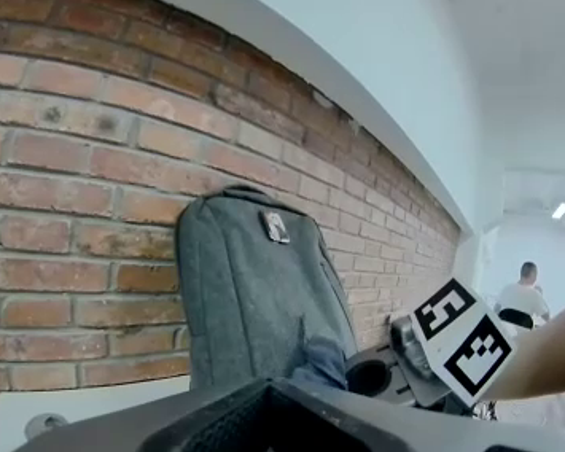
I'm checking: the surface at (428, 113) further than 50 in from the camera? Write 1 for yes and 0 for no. 0
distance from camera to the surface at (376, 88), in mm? 520
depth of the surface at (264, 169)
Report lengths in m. 0.505
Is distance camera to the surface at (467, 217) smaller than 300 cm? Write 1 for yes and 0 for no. 1
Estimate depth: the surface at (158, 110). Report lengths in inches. 14.0
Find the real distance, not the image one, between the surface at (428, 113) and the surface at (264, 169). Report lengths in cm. 67.5
